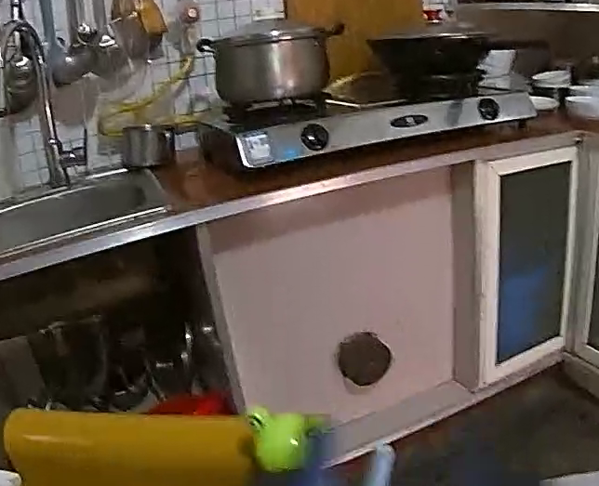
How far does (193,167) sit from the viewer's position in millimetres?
1235

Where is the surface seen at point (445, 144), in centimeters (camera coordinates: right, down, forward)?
(30.0, -20.8, 115.5)

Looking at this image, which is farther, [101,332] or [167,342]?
[167,342]

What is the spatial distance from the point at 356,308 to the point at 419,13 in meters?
0.950

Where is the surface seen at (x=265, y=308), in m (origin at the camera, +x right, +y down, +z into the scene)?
(-0.066, 0.124, 1.102)

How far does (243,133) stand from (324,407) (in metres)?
0.628

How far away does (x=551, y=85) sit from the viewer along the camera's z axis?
164.6 centimetres

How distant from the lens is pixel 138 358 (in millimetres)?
1413

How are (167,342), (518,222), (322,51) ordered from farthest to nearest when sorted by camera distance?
(167,342) > (518,222) > (322,51)

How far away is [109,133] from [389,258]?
739mm

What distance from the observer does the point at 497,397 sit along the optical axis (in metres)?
1.447

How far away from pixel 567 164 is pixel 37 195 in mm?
1248

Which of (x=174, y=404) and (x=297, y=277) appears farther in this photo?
(x=174, y=404)

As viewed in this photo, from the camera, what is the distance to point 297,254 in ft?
3.608

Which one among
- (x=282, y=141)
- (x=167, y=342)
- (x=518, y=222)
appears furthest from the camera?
(x=167, y=342)

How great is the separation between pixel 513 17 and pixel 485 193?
868 mm

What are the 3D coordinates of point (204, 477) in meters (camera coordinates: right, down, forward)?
(-0.031, 0.070, 0.163)

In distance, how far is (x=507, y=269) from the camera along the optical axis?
4.222ft

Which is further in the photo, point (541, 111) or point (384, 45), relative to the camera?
point (541, 111)

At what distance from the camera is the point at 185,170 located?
48.10 inches

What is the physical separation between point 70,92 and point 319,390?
3.032ft

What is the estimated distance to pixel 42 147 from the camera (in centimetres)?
133.2

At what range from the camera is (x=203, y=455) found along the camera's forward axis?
163 mm
